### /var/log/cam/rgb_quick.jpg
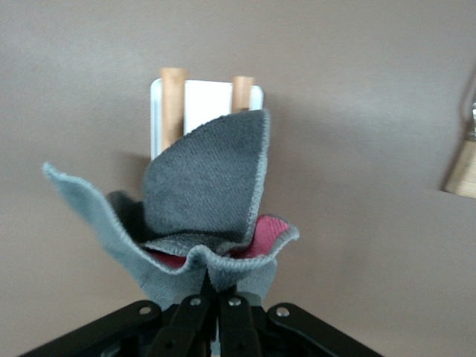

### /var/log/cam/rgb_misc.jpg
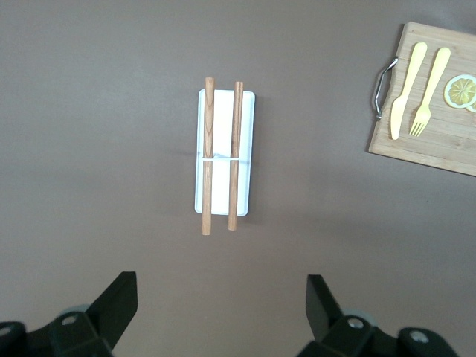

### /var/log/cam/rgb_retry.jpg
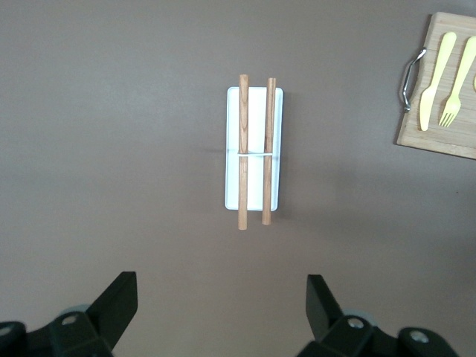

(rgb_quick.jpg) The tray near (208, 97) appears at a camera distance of 27.6 centimeters.
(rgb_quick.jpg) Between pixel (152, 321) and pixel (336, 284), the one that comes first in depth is pixel (152, 321).
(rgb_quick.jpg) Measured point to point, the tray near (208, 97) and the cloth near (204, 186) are 14.7 centimeters apart.
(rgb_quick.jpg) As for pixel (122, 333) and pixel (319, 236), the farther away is pixel (319, 236).
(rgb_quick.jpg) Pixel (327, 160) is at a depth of 31.6 centimeters.
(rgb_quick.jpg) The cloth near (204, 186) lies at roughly 15.5 centimeters from the camera.
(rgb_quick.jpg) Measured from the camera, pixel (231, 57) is 27.8 centimeters away.
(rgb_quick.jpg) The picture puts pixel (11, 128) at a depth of 27.9 centimeters.
